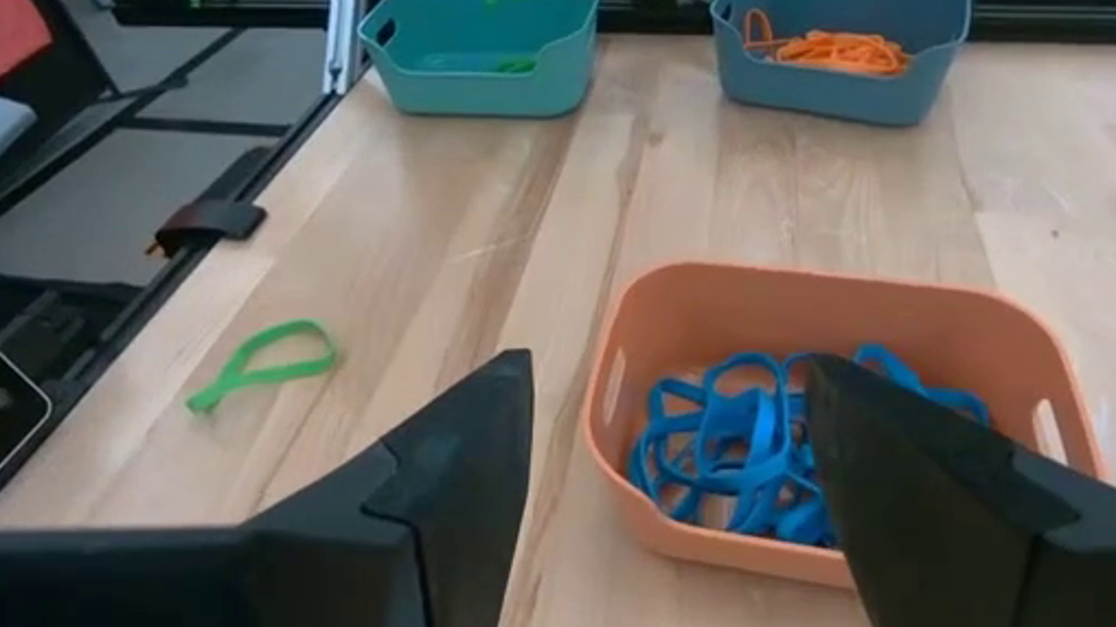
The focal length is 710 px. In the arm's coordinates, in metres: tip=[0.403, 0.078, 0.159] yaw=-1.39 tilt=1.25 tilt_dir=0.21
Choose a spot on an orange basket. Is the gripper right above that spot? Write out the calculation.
Orange basket: at (702, 312)
Where the gripper would land: below the image
Offset right in the image ≈ 0.017 m
Offset up in the image ≈ 0.134 m
Image right, in the arm's axes = (cos(yaw), sin(yaw)) = (cos(-1.39), sin(-1.39)) = (0.180, -0.984)
Image up, in the arm's axes = (-sin(yaw), cos(yaw)) = (0.984, 0.180)
Move = offset right × image right + offset up × image up = 0.017 × (0.180, -0.984) + 0.134 × (0.984, 0.180) = (0.135, 0.007) m
Target = tip + move = (0.403, 0.078) + (0.135, 0.007) = (0.538, 0.085) m
Length of the move = √(0.135² + 0.007²) = 0.135 m
Lined up (within 0.02 m)? 0.135 ≥ 0.02, so no
